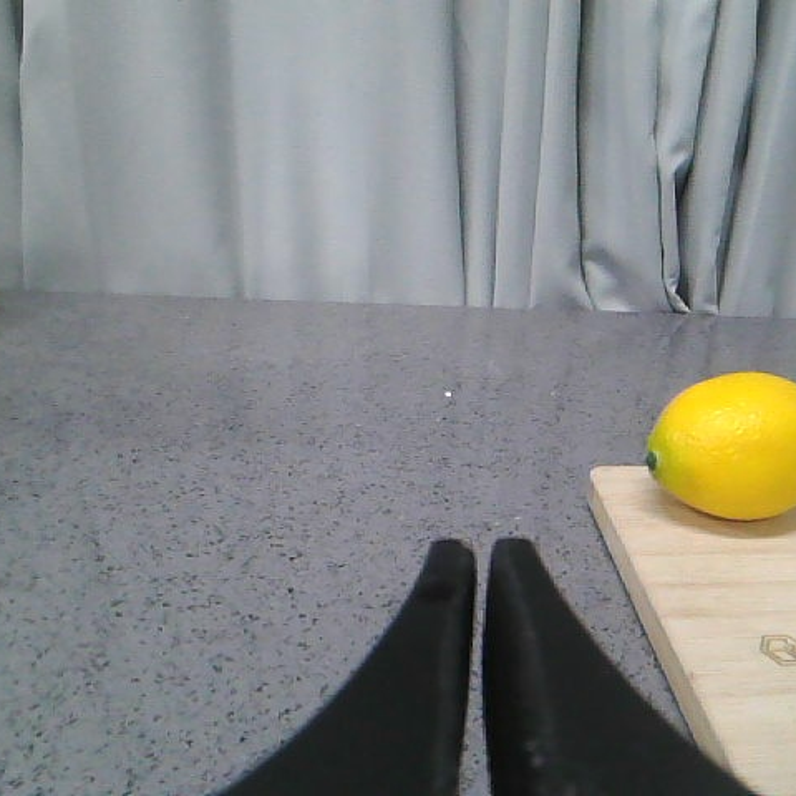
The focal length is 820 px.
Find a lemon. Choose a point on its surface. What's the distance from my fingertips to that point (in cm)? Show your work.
Where the fingertips would meet: pixel (481, 597), depth ≈ 11.6 cm
Lemon: pixel (742, 446), depth ≈ 35.0 cm
Forward = object depth - fingertip depth = 35.0 - 11.6 = 23.4 cm
Right of the fingertips ≈ 11.1 cm
Down from the fingertips ≈ 0.2 cm
Straight-line distance = sqrt(forward^2 + right^2 + down^2) = sqrt(23.4^2 + 11.1^2 + 0.2^2) = 25.9 cm
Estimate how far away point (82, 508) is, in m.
0.401
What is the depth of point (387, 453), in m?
0.469
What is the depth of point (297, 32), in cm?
67.7
